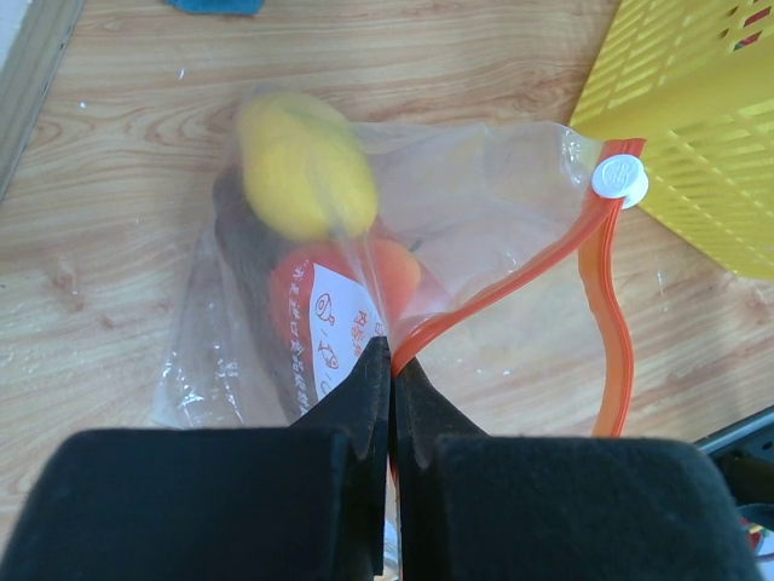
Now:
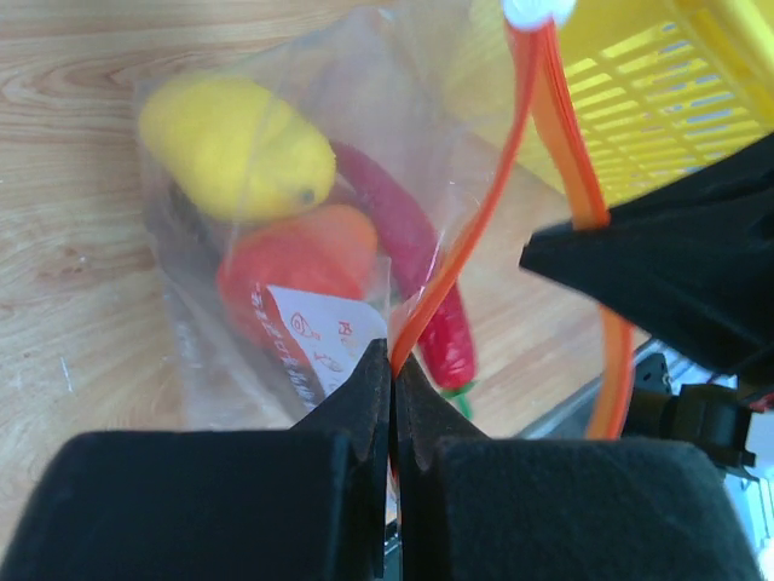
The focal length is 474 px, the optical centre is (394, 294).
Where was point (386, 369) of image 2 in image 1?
on the gripper
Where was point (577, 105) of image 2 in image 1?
[710, 158]
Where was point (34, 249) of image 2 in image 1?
[189, 260]
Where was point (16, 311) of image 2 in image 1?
[170, 310]
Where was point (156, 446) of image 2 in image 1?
on the gripper
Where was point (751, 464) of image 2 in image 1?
out of view
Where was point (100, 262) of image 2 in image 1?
[238, 274]
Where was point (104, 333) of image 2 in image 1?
[233, 336]
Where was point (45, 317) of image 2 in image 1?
[190, 317]
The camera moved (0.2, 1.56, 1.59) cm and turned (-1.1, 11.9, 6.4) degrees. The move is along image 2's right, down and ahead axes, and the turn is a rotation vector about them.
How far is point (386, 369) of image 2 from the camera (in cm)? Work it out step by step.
Same point in image 1: it moves with the camera, so can't triangulate
Estimated depth ≈ 11.7 cm
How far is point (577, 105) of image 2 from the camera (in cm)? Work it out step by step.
Same point in image 1: (710, 158)
Lens distortion: small
Without the rotation = (710, 158) rotated by (1.1, -11.9, -6.4) degrees = (570, 136)
Shift in y = 136 - 105 = 31 px
Pixels from centre = 136 - 294 = -158 px
Depth = (focal length · move down - pixels from centre · move ahead) / shift = (474 · 1.56 - (-158) · 1.59) / 31 = (739.44 - (-251.22)) / 31 = 990.66 / 31 = 32.0 cm
